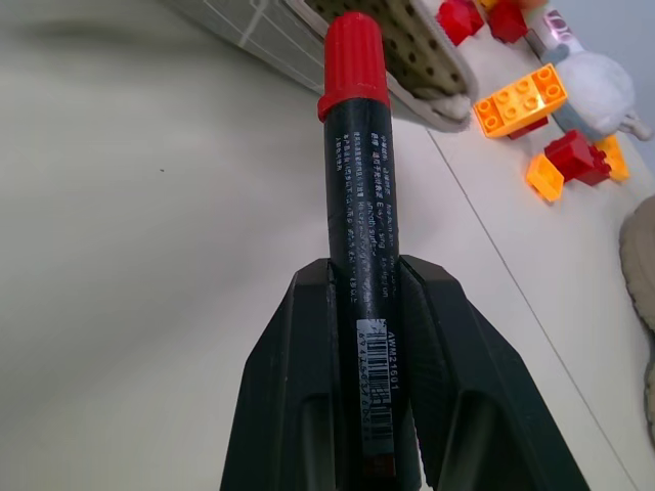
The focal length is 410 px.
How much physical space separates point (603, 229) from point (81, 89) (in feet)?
1.385

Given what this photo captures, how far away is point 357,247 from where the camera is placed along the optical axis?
0.088 m

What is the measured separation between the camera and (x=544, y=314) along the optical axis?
0.904 ft

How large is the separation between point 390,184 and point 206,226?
0.325ft

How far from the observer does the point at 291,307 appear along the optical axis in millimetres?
72

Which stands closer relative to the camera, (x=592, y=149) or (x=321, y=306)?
(x=321, y=306)

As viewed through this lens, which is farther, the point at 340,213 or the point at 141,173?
the point at 141,173

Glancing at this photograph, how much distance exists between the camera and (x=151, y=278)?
5.95 inches

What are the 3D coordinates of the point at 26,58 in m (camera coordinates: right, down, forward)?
(-0.117, -0.073, 0.157)

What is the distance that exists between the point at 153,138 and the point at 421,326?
0.149 m

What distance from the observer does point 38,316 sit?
129mm

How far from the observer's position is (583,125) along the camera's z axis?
40.7 cm

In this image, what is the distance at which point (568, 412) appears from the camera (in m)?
0.250

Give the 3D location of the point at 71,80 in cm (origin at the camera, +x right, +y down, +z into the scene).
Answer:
(-10.3, -6.8, 16.3)

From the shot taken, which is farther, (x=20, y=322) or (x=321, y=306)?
(x=20, y=322)

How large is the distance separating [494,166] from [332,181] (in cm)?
26.3

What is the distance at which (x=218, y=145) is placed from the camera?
0.188 meters

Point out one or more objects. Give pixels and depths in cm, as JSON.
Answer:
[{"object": "red marker", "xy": [359, 194], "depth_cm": 9.2}]
